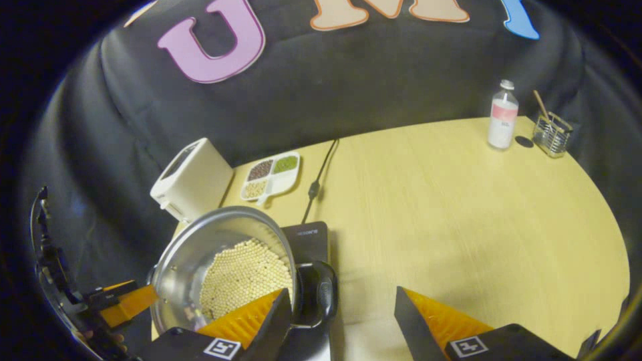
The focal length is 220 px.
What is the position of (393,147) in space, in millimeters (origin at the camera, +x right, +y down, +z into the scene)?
(172, -94, 491)

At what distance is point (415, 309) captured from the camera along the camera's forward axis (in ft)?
0.312

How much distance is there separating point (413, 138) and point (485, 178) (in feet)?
0.715

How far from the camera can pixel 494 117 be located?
336 mm

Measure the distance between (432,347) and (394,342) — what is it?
19.5 centimetres

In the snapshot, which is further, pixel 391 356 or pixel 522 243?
pixel 522 243

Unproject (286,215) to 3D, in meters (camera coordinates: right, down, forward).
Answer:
(-0.070, 0.079, 0.421)

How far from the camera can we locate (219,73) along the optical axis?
0.412 m

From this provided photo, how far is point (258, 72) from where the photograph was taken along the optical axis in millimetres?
427

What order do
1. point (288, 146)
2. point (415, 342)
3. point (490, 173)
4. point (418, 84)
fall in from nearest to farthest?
1. point (415, 342)
2. point (490, 173)
3. point (418, 84)
4. point (288, 146)

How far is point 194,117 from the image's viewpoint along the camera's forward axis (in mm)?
478

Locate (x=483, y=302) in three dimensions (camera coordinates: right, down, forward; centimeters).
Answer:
(21.4, 17.8, 17.7)

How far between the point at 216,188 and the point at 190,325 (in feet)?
1.228

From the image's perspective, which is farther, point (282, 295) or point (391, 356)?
point (391, 356)

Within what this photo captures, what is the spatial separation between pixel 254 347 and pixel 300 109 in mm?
528

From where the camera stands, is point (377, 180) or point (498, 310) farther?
point (377, 180)

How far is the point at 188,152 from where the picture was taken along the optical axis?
0.502 meters

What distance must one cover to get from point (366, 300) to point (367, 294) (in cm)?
1.0

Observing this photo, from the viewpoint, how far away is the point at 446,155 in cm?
41.6

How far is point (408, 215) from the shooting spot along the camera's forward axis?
333 millimetres

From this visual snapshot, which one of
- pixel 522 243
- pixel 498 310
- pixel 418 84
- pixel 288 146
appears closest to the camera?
pixel 498 310

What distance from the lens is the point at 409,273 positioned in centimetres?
25.5

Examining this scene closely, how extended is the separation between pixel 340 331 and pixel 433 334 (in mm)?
217
